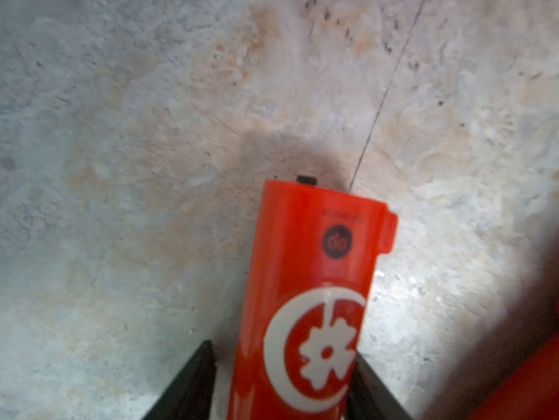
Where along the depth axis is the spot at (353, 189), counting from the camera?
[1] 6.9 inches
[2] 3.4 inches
2
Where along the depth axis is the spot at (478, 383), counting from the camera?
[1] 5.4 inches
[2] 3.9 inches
2
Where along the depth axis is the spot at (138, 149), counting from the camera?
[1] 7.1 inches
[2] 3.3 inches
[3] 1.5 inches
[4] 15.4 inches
2
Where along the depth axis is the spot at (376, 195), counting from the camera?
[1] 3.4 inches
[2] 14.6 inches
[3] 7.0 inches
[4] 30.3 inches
1
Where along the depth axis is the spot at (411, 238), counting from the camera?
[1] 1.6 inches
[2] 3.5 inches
2
